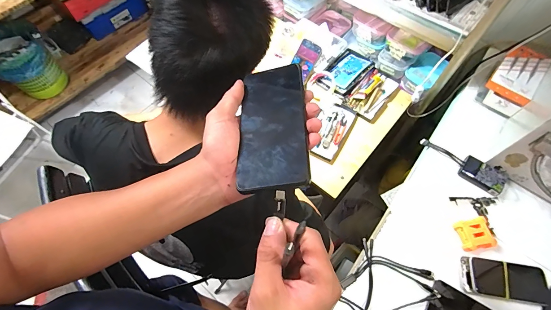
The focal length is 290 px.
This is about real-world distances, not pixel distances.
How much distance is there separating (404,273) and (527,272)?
1.694 ft

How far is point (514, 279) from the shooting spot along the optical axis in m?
0.843

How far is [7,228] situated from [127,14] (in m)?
1.885

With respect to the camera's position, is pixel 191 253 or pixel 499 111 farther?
pixel 499 111

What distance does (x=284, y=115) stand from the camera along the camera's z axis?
309 millimetres

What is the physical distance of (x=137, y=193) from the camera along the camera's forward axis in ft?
1.010

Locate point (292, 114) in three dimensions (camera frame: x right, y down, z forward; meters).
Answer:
(0.018, -0.043, 0.306)

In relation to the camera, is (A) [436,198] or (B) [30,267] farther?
(A) [436,198]

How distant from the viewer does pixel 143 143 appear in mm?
501

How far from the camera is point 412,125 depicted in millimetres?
1162

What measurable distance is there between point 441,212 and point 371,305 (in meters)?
0.267

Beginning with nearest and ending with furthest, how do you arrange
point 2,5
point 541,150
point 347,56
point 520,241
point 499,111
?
point 541,150 → point 520,241 → point 499,111 → point 347,56 → point 2,5

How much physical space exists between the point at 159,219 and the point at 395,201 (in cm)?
56.7

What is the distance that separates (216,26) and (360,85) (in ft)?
2.060

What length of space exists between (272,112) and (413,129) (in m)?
1.009

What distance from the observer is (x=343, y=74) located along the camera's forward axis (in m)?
0.933

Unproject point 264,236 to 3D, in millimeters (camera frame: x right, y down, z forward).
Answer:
(-10, 74, 259)

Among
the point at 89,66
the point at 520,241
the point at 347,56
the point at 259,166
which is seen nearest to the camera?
the point at 259,166

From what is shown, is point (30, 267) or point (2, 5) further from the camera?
point (2, 5)

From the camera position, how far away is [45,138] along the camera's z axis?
5.262ft

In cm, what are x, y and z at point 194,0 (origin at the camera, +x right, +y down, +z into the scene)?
(-11.4, -21.6, 40.0)

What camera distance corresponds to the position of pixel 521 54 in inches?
29.10

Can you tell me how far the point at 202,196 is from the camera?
298mm
